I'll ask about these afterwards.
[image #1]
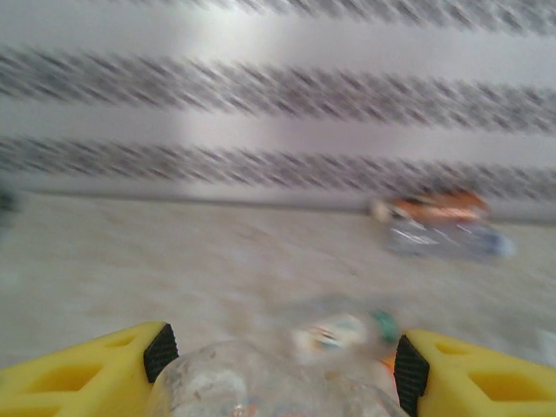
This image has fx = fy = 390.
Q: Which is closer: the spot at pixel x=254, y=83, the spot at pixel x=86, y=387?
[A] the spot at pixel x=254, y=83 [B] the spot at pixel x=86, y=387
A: [B]
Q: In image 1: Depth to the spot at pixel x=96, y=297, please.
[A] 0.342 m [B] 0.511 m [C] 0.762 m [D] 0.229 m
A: [B]
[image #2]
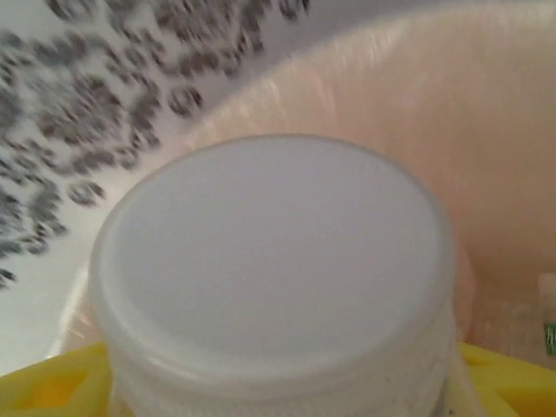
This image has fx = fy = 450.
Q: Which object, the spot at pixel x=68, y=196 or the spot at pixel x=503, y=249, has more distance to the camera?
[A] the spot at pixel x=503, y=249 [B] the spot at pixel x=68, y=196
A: [A]
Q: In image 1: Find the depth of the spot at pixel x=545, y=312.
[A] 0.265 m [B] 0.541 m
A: [B]
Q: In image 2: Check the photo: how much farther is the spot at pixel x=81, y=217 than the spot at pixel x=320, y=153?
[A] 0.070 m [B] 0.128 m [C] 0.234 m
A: [B]
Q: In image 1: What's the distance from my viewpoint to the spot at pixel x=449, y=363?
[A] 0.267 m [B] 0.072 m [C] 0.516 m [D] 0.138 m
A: [B]
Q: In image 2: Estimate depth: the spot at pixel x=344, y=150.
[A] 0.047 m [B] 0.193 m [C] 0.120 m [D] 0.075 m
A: [D]
